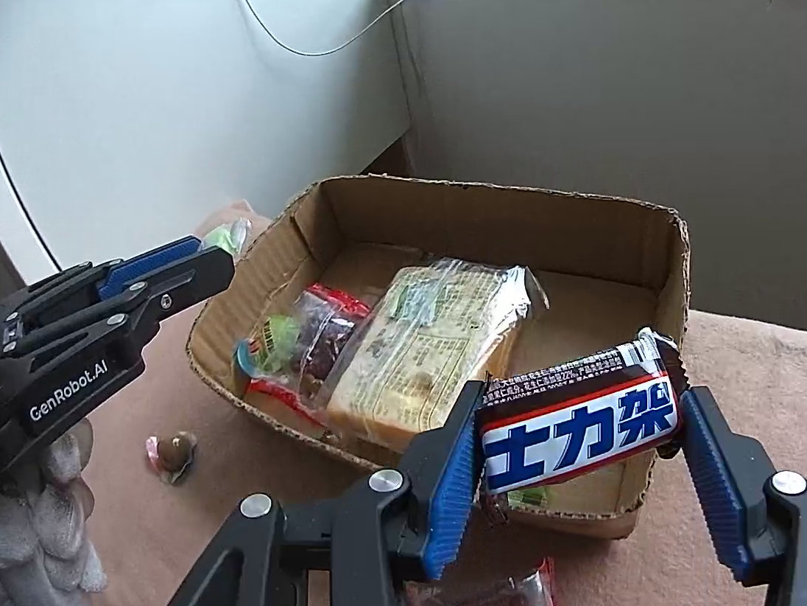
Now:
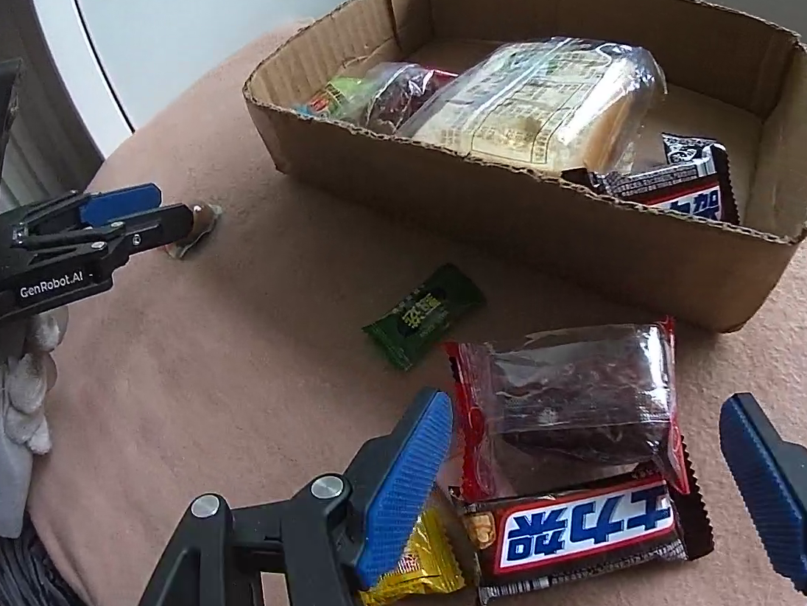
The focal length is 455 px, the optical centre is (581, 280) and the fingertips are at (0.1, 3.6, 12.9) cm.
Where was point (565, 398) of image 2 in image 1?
out of view
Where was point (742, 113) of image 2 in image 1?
[635, 290]
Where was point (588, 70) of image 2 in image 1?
[465, 316]
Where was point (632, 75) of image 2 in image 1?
[507, 313]
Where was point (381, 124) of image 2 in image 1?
[305, 380]
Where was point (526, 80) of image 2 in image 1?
[416, 330]
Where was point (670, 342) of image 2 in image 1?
[546, 583]
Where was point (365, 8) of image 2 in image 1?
[275, 239]
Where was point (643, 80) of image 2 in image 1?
[518, 313]
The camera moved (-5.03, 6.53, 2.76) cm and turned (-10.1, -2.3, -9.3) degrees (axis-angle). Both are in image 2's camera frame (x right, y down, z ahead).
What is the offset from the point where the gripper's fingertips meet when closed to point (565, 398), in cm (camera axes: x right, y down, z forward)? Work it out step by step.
In image 1: out of view, so can't triangulate
Depth by eye ≈ 12.1 cm
Right of the camera = (x - centre x) × depth / focal length = (565 - 581) × 12.1 / 455 = -0.4 cm
Down from the camera = (y - centre y) × depth / focal length = (398 - 280) × 12.1 / 455 = 3.1 cm
From the fingertips = (right, down, depth) - fingertips = (-0.4, 3.1, 12.1) - (0.1, 3.6, 12.9) = (-0.5, -0.5, -0.8) cm
Between the fingers? yes
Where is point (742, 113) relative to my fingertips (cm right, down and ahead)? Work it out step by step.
In image 1: (635, 290)
Lens distortion: too large to triangulate
Depth by eye ≈ 25.1 cm
Right of the camera ≈ 9.8 cm
Down from the camera ≈ -10.2 cm
From the fingertips = (right, down, depth) - fingertips = (9.8, -10.2, 25.1) - (0.1, 3.6, 12.9) = (9.7, -13.8, 12.2) cm
Between the fingers? no
